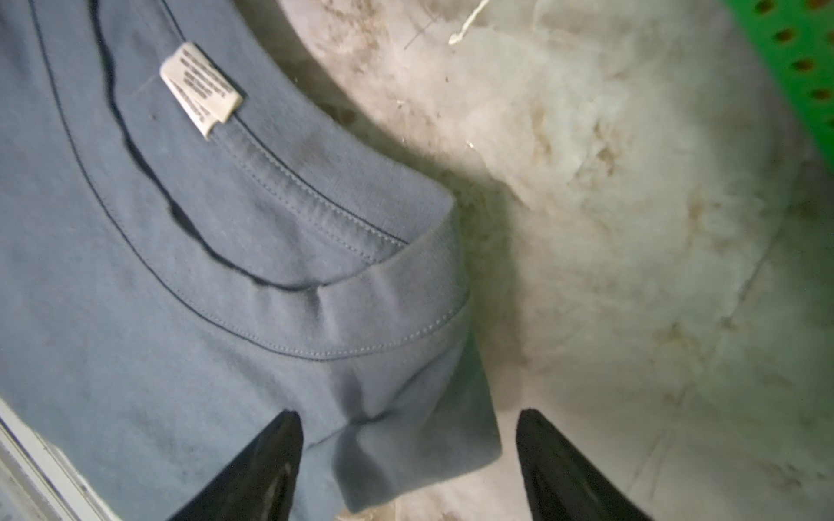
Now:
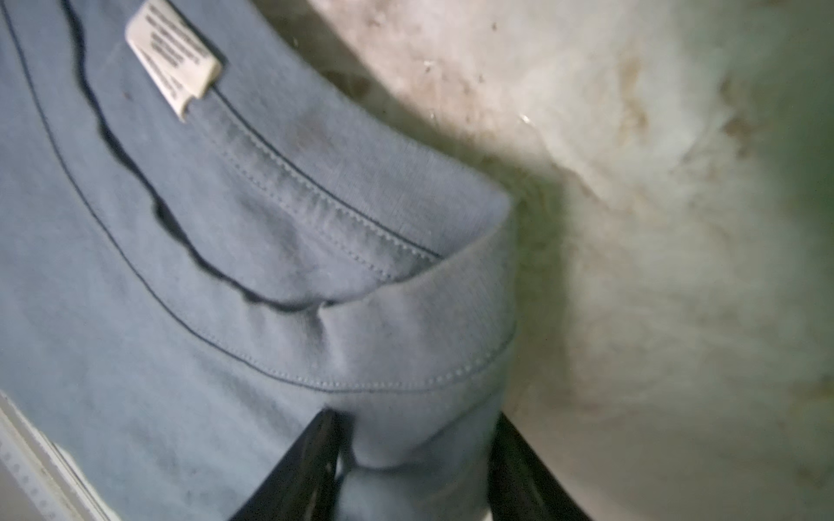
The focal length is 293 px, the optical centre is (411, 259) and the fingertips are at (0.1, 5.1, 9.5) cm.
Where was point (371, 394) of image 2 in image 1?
[357, 358]
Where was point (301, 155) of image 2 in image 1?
[304, 168]
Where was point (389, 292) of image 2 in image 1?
[373, 271]
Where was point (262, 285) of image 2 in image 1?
[268, 272]
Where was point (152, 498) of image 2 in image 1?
[146, 482]
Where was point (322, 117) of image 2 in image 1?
[321, 139]
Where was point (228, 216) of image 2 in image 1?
[242, 215]
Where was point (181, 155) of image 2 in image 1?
[199, 166]
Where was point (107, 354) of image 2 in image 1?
[109, 344]
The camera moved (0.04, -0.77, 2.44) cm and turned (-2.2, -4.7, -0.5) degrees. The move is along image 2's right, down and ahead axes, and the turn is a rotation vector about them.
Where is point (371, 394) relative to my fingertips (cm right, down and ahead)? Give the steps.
Match in image 1: (357, 358)
Lens distortion: small
With the camera's turn undone = (357, 358) rotated by (2.2, 4.7, 0.5) degrees = (381, 344)
Parallax in y = 344 − 394 = -50 px
Pixels from centre = 344 − 259 = 85 px
Depth = (focal length × move down − pixels from centre × move ahead) / parallax = (293 × (-0.77) − 85 × 2.44) / (-50) = (-225.61 − 207.4) / (-50) = -433.01 / (-50) = 8.7 cm
Right of the camera ≈ -1.2 cm
Down from the camera ≈ 3.7 cm
Offset = (right, down, depth) − fingertips = (-1.2, 3.7, 8.7) − (0.1, 5.1, 9.5) = (-1.3, -1.4, -0.8) cm
Would closing now pinch that exact spot? maybe
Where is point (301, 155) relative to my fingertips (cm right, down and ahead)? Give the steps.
Match in image 1: (304, 168)
Lens distortion: small
With the camera's turn undone = (304, 168) rotated by (2.2, 4.7, 0.5) degrees = (330, 157)
Parallax in x = 330 − 301 = 29 px
Pixels from centre = 330 − 411 = -81 px
Depth = (focal length × move right − pixels from centre × move ahead) / parallax = (293 × 0.04 − (-81) × 2.44) / 29 = (11.72 − (-197.64)) / 29 = 209.36 / 29 = 7.2 cm
Right of the camera ≈ -2.7 cm
Down from the camera ≈ -2.4 cm
Offset = (right, down, depth) − fingertips = (-2.7, -2.4, 7.2) − (0.1, 5.1, 9.5) = (-2.8, -7.5, -2.3) cm
Would closing now pinch that exact spot? no
